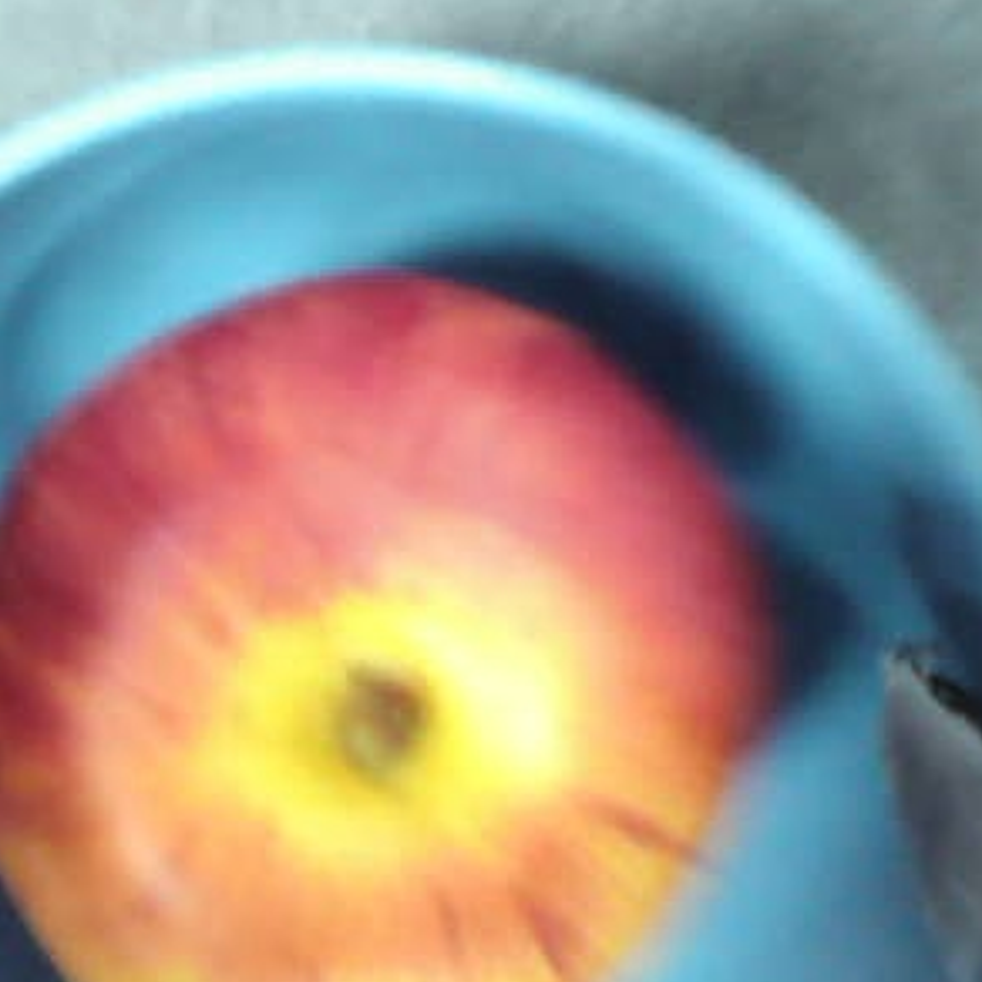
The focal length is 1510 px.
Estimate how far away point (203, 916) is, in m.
0.12
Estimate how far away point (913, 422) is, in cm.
12.9
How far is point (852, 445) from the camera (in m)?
0.14
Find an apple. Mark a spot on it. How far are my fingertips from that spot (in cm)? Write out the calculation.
Where the fingertips would meet: pixel (398, 704), depth: about 13.4 cm
Apple: pixel (361, 650), depth: about 12.3 cm
Ahead = object depth - fingertip depth = 12.3 - 13.4 = -1.1 cm
Right of the fingertips: about -0.3 cm
Down from the fingertips: about -0.7 cm
Straight-line distance = sqrt(ahead^2 + right^2 + down^2) = sqrt((-1.1)^2 + (-0.3)^2 + (-0.7)^2) = 1.3 cm
